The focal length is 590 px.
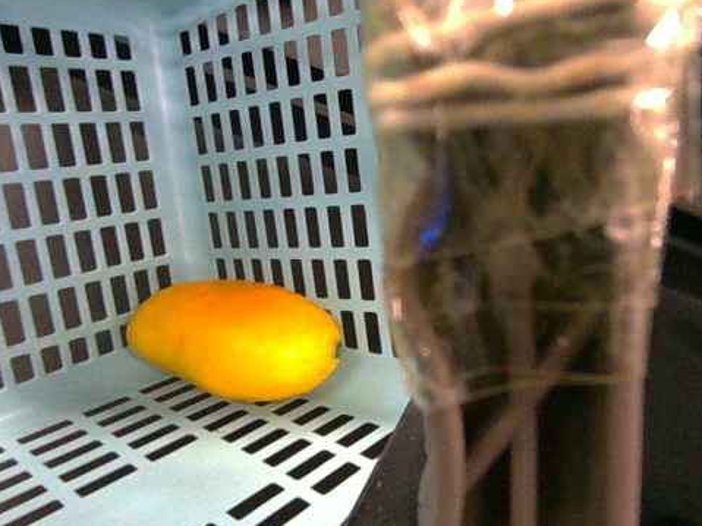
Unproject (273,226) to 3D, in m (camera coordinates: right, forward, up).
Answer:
(-0.044, 0.339, 0.021)

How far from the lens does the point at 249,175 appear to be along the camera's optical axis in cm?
30.9

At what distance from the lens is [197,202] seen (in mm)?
357

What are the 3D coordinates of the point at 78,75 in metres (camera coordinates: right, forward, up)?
(-0.153, 0.340, 0.105)

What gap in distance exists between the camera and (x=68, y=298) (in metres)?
0.33

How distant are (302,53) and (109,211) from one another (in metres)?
0.14

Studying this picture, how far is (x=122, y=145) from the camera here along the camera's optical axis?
1.142 feet

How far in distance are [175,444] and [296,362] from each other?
0.222 feet

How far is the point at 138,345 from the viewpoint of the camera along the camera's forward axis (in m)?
0.33

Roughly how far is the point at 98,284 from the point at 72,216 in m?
0.04

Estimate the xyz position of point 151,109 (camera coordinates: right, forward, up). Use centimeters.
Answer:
(-11.5, 34.8, 8.9)

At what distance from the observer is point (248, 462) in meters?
0.26

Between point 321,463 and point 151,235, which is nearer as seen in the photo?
point 321,463

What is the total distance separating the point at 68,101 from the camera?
322 mm

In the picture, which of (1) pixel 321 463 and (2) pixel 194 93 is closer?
(1) pixel 321 463

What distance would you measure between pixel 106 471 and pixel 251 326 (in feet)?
0.30

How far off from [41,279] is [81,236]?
0.03 m

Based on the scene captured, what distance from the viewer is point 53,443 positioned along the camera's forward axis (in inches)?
11.22

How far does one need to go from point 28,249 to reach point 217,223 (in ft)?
0.33

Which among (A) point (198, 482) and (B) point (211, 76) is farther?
(B) point (211, 76)

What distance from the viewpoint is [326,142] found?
1.003ft
